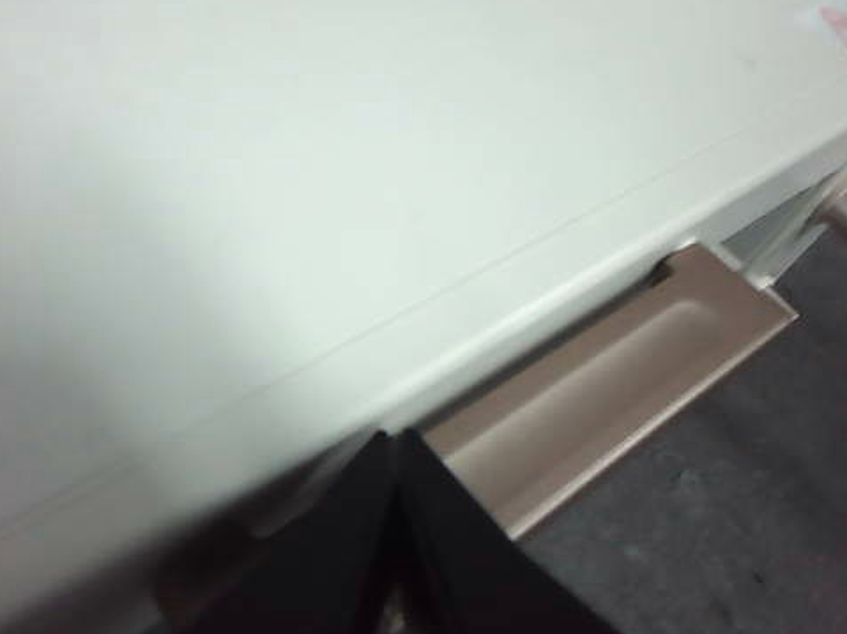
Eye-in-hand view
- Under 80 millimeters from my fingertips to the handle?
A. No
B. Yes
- B
